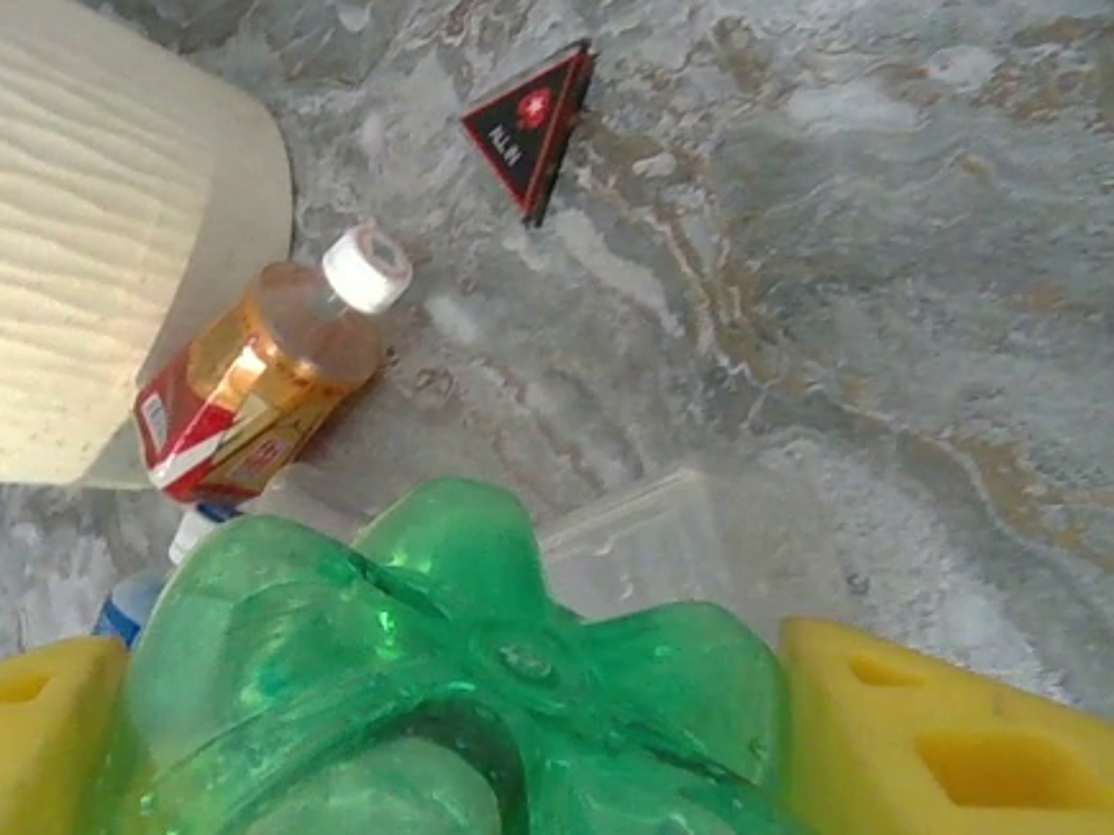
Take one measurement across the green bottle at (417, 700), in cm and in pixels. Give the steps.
Physical span ~ 5.6 cm
Edge pixels: (119, 700), (784, 700)
Span in the image = 784 - 119 = 665 px
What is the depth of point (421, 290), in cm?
39.1
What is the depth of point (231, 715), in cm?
7.7
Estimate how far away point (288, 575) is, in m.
0.085
